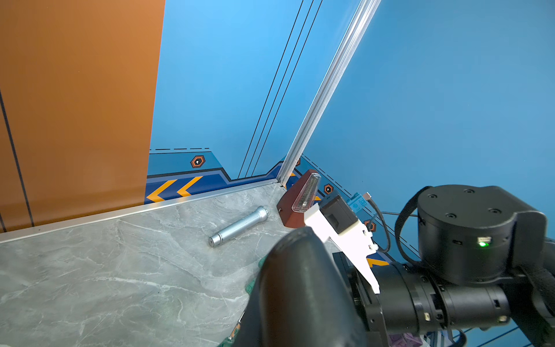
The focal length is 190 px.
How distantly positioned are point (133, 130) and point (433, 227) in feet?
1.741

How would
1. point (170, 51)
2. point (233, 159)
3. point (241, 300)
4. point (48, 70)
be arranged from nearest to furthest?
point (48, 70) → point (170, 51) → point (241, 300) → point (233, 159)

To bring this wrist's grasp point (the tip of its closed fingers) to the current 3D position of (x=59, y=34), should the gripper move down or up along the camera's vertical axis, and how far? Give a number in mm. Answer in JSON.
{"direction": "up", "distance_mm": 239}

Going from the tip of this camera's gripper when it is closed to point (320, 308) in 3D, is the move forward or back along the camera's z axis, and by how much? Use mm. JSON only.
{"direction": "back", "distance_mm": 42}

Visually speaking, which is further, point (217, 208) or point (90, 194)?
point (217, 208)

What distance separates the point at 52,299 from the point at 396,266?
1.723 ft

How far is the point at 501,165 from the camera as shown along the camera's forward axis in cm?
51.2

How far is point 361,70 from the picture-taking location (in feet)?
2.295

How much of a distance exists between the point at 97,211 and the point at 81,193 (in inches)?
2.65

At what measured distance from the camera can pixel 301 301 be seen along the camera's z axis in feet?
0.179

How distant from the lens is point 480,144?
531 millimetres

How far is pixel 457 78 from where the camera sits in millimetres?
545

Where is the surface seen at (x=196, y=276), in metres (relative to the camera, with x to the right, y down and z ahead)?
(-0.170, 0.228, 0.444)

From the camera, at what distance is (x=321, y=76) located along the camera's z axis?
74.8 cm

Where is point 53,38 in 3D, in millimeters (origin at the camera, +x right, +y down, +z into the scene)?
(-320, -182, 285)

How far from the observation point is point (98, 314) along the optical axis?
33.2 cm

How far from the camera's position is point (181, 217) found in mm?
549

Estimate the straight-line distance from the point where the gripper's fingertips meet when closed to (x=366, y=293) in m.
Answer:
0.142

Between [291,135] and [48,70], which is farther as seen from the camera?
[291,135]

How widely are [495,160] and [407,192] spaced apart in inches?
8.52

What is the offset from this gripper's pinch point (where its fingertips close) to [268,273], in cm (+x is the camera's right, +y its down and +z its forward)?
(-0.1, -1.8, -3.0)

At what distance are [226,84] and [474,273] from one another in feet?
1.767

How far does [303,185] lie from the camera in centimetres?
66.2

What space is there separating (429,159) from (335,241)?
0.600 meters

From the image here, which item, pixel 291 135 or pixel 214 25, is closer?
pixel 214 25

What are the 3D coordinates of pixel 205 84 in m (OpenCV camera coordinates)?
(-0.161, -0.196, 0.474)

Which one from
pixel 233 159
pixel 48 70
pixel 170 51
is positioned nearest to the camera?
pixel 48 70
